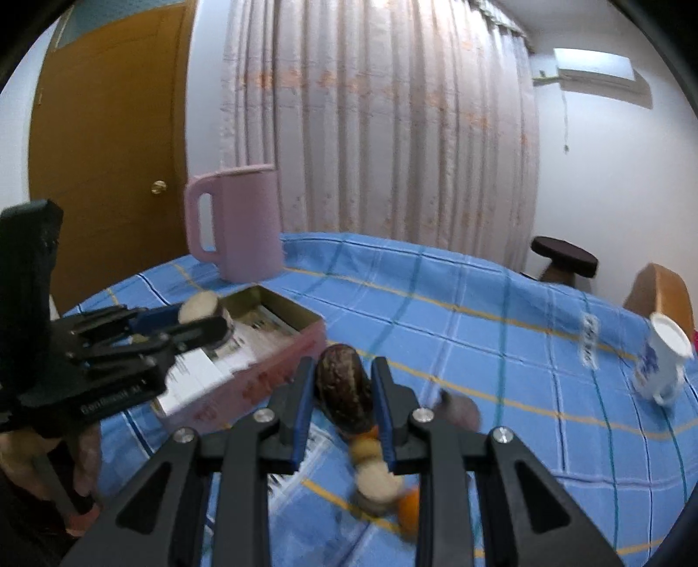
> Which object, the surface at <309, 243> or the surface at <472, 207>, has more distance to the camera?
surface at <472, 207>
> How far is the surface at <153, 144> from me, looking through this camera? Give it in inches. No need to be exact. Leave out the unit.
29
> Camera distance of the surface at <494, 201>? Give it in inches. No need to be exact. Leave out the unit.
67
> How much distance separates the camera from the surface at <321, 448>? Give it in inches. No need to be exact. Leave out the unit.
8
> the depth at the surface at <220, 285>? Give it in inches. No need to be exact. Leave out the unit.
19
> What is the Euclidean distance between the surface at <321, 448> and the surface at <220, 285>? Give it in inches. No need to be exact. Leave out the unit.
15
